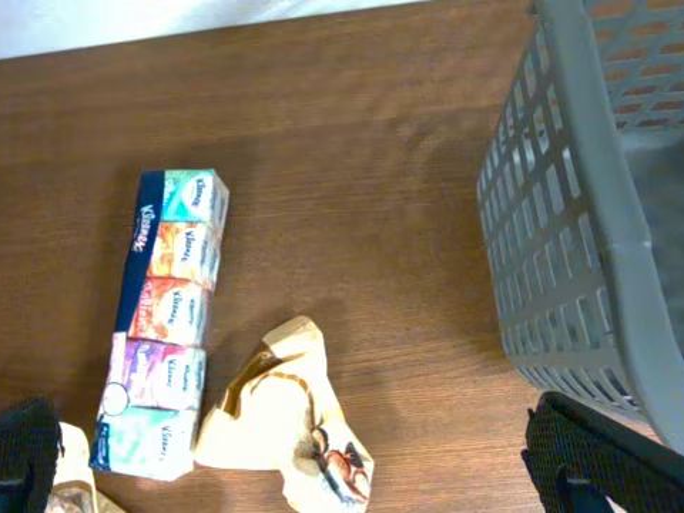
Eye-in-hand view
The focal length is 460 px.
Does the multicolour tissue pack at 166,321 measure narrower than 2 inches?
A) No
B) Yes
A

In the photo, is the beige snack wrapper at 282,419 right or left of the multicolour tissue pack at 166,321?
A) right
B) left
A

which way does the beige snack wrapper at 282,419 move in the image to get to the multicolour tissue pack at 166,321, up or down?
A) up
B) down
A

